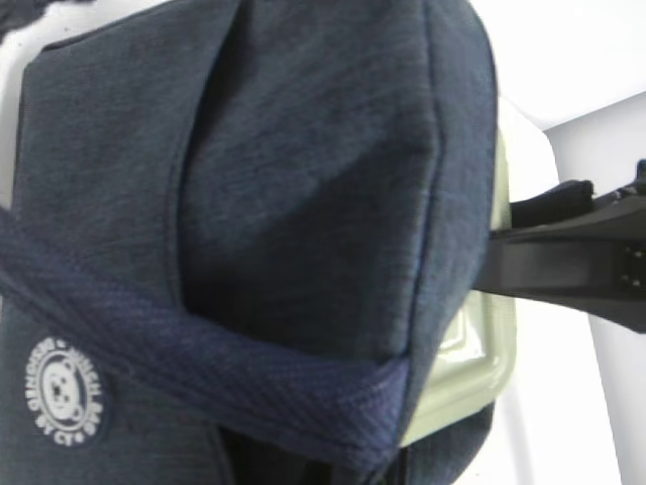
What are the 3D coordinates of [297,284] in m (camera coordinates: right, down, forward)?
(-0.007, 0.016, 0.132)

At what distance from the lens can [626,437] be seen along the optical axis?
0.560 m

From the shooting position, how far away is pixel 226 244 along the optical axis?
0.469 ft

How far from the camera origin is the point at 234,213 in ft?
0.467

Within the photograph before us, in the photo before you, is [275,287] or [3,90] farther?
[3,90]

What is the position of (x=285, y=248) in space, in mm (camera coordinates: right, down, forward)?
(-10, 6, 134)

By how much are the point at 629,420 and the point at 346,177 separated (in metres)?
0.597

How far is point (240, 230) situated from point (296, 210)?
0.018 meters

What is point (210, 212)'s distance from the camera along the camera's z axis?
0.482 ft

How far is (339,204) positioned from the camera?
0.420 ft

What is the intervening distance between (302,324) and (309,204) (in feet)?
0.103

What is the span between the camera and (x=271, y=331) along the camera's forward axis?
0.133 meters

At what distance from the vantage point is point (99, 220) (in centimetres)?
17.2

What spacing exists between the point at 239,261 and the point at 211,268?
0.010 metres

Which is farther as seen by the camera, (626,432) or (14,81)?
(626,432)

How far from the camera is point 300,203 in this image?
0.133 meters

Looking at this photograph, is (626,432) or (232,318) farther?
(626,432)

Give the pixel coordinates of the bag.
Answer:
[252, 152]
